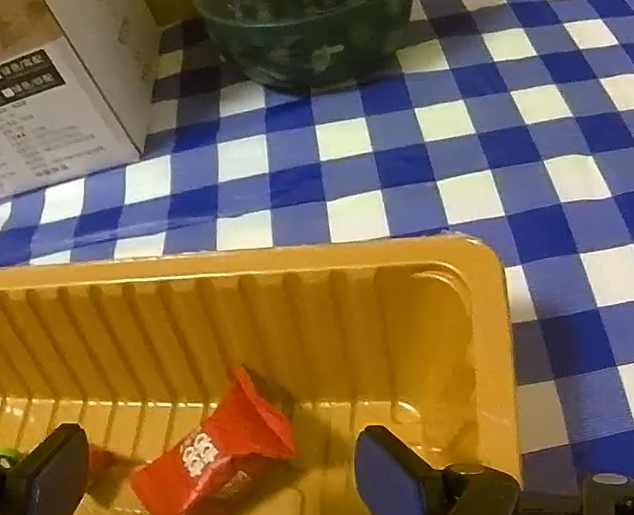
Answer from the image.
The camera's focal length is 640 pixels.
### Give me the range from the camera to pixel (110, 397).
0.274m.

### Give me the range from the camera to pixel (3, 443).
0.271m.

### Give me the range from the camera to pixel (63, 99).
0.326m.

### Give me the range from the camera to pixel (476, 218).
0.299m.

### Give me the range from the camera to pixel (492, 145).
0.325m.

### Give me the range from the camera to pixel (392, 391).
0.248m.

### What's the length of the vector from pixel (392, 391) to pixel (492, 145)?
0.147m.

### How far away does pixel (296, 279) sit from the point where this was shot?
0.220m.

